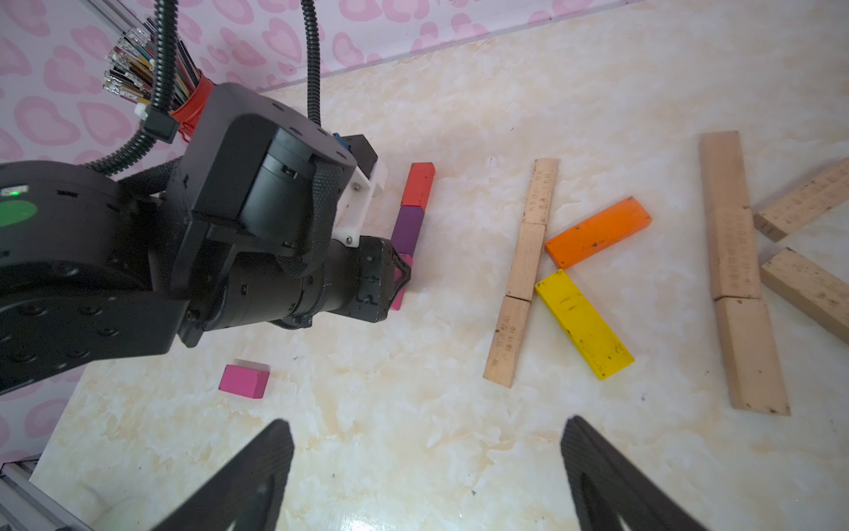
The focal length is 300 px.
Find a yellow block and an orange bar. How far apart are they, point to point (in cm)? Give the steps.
Yellow block: at (590, 334), depth ~ 25.4 cm
Orange bar: at (626, 218), depth ~ 27.8 cm
Gap across the image ~ 10.7 cm
Depth gap = 27.8 - 25.4 = 2.4 cm
Distance = sqrt(gap across the image**2 + depth gap**2) = sqrt(10.7**2 + 2.4**2) = 11.0 cm
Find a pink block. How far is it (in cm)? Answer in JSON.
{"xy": [243, 380], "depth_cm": 35.9}
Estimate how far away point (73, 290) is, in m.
0.110
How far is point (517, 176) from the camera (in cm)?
34.9
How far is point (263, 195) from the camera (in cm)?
14.7
